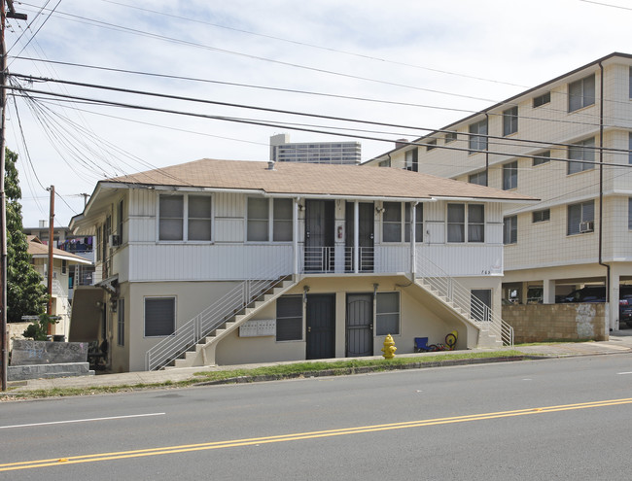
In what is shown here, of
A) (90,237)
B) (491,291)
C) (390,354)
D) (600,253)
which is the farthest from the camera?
(90,237)

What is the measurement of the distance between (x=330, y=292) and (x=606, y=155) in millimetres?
15524

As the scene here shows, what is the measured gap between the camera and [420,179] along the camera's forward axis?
84.2 ft

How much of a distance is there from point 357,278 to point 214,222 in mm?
5221

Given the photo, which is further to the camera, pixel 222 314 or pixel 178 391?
pixel 222 314

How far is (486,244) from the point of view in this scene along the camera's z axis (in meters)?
24.3

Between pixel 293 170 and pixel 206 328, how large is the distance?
713cm

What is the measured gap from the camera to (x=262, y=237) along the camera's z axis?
2161 centimetres

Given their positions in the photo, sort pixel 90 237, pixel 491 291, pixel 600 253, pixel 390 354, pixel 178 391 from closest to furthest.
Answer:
pixel 178 391 → pixel 390 354 → pixel 491 291 → pixel 600 253 → pixel 90 237

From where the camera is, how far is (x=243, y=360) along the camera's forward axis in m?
20.8

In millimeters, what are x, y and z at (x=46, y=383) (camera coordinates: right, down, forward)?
(-6807, 3606, 16609)

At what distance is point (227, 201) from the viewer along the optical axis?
69.2 ft

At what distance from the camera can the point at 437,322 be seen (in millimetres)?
23656

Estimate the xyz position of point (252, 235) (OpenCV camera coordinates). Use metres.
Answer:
(-2.08, -0.16, 21.50)

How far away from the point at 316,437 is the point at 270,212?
1322 cm

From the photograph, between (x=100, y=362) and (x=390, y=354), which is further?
(x=100, y=362)

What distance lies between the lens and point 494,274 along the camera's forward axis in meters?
24.3

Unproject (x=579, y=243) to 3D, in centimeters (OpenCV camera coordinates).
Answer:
(1250, 14, 3130)

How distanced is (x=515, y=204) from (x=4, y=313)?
17782 mm

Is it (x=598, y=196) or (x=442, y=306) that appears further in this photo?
(x=598, y=196)

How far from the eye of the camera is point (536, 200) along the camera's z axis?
23.6 meters

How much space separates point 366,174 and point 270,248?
5.85 metres

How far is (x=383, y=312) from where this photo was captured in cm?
2311
